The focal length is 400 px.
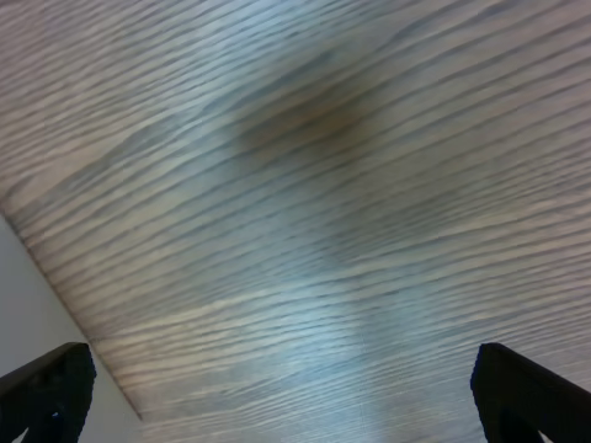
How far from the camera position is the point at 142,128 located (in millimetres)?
221

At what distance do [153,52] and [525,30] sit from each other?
0.188 metres

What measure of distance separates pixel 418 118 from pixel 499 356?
158 millimetres

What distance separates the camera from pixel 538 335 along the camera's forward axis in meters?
0.271

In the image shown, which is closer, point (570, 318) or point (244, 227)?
point (244, 227)

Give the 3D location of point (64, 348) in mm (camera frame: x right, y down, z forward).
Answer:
(-51, 28, 85)

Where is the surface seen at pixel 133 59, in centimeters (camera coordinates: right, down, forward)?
(-8.6, -8.6, 20.7)

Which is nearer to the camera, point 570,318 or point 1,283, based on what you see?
point 1,283

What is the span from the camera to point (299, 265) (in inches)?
9.95

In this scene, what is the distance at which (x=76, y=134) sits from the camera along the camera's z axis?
222 millimetres

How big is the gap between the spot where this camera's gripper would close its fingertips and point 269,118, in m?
0.154

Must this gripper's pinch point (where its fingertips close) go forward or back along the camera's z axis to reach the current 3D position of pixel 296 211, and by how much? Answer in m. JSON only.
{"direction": "forward", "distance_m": 0.144}

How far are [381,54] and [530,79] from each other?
0.256ft

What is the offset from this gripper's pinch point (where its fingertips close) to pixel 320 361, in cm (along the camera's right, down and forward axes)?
(2.2, 6.4, 18.7)

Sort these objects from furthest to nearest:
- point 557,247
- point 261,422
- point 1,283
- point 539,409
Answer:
point 261,422 → point 557,247 → point 1,283 → point 539,409

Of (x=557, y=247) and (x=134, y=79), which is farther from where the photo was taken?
(x=557, y=247)

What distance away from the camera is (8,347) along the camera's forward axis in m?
0.214

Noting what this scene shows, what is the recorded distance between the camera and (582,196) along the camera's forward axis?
23.4cm

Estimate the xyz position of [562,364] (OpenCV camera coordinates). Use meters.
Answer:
(0.182, 0.098, 0.280)

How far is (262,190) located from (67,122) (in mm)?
118

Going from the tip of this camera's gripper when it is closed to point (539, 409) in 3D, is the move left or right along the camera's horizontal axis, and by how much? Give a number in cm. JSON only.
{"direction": "right", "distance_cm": 4.8}

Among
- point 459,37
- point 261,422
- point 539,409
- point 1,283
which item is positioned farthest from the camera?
point 261,422

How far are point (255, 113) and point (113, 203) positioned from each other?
10.3cm

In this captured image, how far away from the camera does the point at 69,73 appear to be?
0.209m

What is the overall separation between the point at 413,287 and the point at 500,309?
6.0 cm

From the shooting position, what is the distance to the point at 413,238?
245 mm

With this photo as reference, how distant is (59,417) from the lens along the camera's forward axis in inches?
3.21
